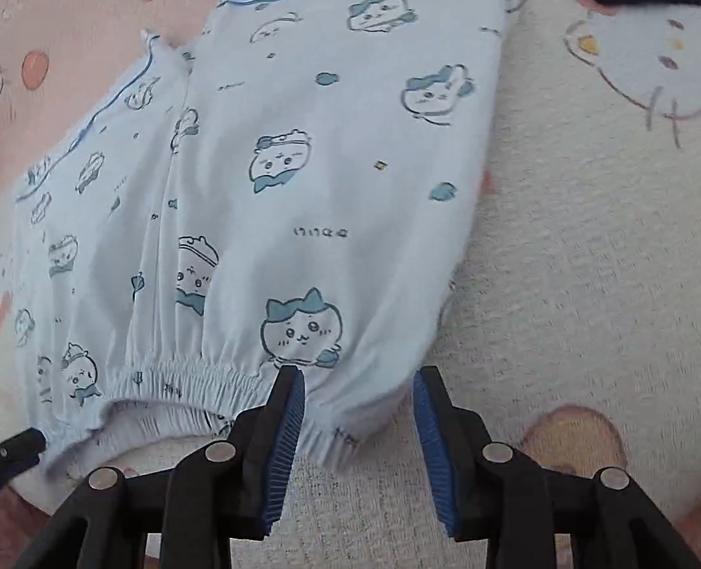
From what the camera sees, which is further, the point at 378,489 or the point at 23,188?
the point at 23,188

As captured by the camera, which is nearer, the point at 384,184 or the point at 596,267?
the point at 596,267

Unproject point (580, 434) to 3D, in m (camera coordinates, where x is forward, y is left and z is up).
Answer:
(0.129, -0.090, -0.059)

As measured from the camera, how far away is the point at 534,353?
0.473 ft

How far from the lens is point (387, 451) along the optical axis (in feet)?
0.512

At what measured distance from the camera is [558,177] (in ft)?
0.510

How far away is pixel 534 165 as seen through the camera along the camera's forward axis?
16.1 cm

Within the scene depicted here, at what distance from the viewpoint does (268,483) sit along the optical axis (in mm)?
73

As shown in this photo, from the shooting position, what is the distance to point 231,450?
78 mm

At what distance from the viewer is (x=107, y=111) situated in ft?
0.979

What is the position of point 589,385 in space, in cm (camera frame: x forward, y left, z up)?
(13.2, -9.4, -4.0)

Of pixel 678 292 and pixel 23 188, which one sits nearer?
pixel 678 292

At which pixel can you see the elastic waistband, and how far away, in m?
[201,372], 0.170 m

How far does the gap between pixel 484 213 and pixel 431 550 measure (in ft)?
0.489

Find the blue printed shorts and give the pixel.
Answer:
(292, 190)

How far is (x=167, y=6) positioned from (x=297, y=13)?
216 millimetres

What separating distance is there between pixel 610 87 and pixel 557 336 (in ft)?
0.432

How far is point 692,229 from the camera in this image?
0.125 m

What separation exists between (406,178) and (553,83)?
0.317 ft
